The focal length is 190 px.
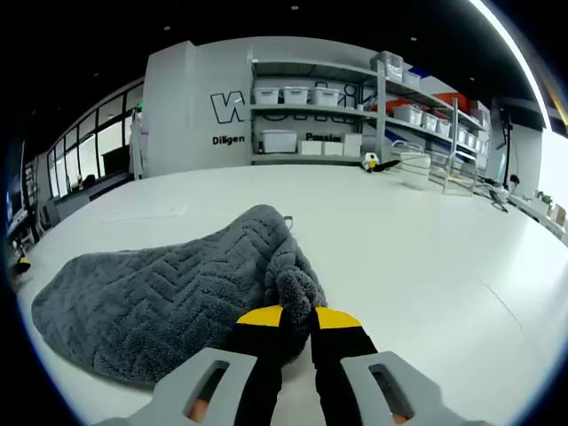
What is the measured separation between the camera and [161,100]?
1712 mm

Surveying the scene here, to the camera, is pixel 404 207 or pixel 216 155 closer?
pixel 404 207

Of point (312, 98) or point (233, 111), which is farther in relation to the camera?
point (233, 111)

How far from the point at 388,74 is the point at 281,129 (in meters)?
1.650

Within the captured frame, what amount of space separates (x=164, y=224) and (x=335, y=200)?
0.362 metres

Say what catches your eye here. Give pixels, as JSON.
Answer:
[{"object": "towel", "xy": [169, 297]}]

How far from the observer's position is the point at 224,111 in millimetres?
2107

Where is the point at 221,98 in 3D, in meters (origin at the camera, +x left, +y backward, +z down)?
(1.006, -2.011, -1.706)

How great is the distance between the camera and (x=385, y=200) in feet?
1.412

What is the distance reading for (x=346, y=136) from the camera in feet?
6.758

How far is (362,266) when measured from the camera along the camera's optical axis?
20.3cm

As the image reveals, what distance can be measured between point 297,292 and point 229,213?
0.886 ft

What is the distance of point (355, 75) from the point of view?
1727 millimetres

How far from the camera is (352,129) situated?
2396mm

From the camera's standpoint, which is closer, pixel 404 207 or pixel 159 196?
pixel 404 207

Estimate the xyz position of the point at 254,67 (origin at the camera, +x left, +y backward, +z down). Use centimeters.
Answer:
(46.8, -157.5, -178.1)

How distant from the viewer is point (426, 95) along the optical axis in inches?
66.62

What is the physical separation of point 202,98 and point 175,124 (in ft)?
1.721
